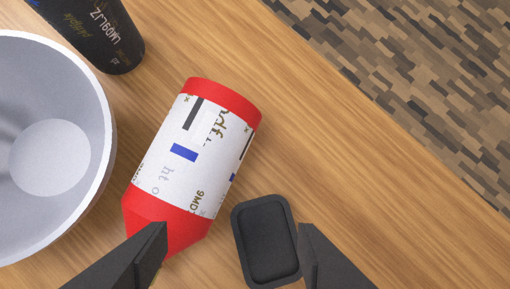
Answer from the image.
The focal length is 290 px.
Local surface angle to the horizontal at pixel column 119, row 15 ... 90 deg
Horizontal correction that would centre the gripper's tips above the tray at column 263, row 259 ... 3.3 cm
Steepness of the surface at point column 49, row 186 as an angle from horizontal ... 0 deg
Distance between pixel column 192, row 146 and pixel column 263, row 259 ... 12.1 cm
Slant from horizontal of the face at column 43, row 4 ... 90 deg
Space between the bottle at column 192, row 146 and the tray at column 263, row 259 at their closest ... 1.5 cm
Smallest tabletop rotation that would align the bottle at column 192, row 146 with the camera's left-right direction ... 65 deg
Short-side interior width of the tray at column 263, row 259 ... 4.2 cm
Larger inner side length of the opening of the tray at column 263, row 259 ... 6.3 cm
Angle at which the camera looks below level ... 79 deg
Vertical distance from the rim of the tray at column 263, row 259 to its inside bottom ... 0.8 cm
